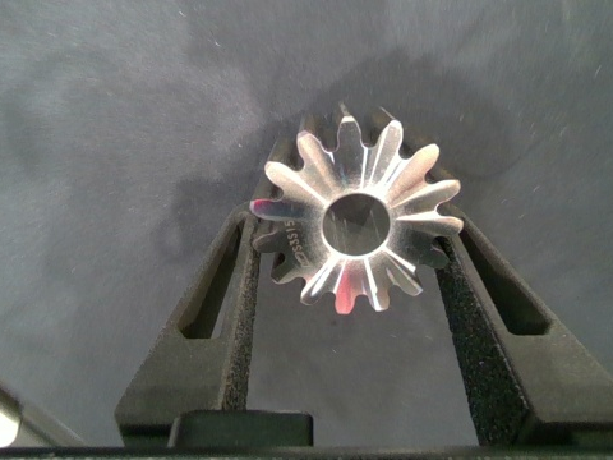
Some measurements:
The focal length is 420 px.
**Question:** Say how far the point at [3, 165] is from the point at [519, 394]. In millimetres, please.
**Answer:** 175 millimetres

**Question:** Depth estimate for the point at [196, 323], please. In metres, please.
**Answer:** Around 0.081 metres.

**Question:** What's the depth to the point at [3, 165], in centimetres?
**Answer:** About 15.1 centimetres.

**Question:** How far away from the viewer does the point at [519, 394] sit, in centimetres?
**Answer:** Around 6.6 centimetres.

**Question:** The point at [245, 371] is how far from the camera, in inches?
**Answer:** I'd say 3.5 inches.

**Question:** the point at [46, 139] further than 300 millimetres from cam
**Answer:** no

